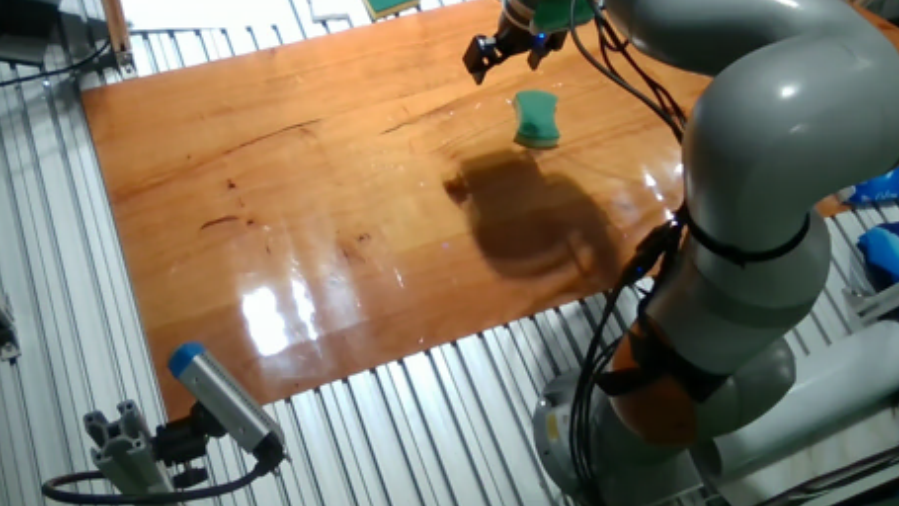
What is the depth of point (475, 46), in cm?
124.2
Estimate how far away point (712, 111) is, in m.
0.724
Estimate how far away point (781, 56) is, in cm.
72.2
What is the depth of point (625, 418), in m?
0.963
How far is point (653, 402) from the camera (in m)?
0.933
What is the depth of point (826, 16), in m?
0.765
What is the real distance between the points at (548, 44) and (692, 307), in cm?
53.2
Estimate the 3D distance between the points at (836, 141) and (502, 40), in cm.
59.1
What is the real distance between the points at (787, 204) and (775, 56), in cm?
12.0
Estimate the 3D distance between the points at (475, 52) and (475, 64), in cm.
1.8
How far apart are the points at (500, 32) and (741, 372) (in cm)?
54.9
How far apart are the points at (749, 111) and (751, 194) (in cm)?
6.9
